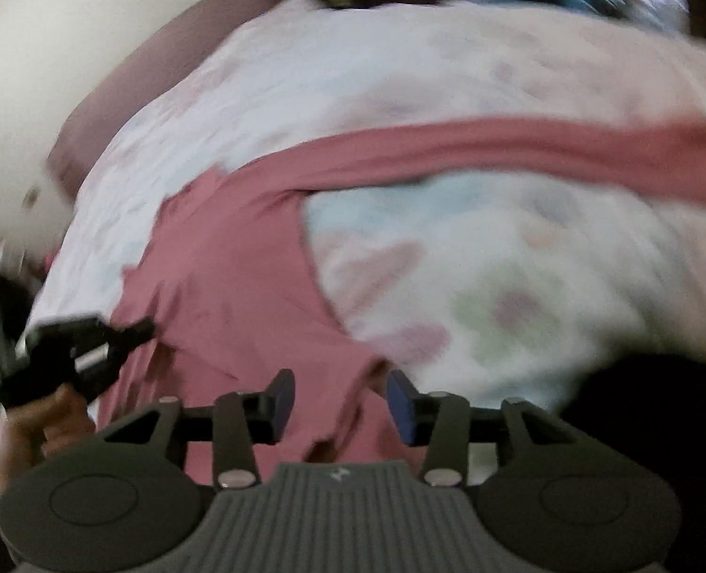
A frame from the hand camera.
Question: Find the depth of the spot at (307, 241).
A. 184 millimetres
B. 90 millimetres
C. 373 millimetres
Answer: C

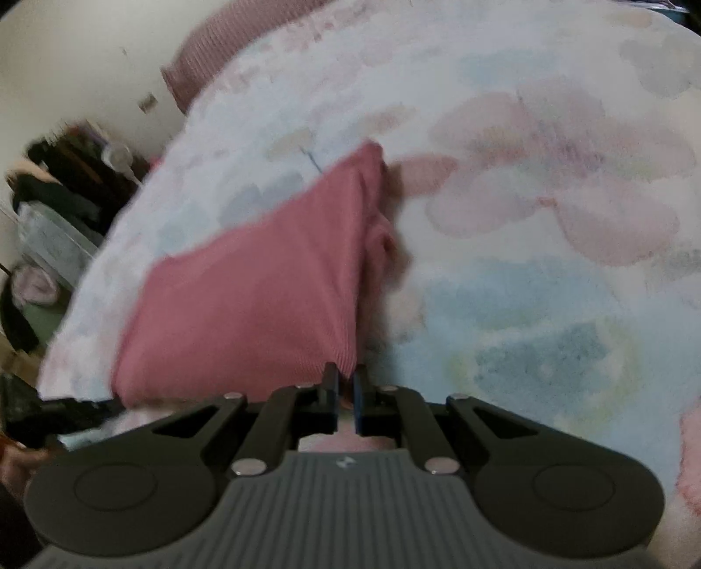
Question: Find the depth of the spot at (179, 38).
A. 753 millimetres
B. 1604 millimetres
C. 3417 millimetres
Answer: B

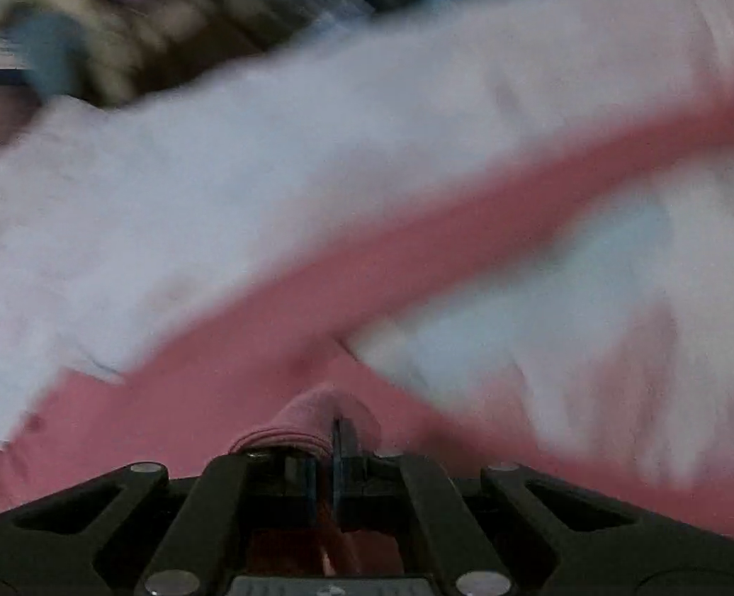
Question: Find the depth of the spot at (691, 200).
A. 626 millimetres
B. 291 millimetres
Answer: B

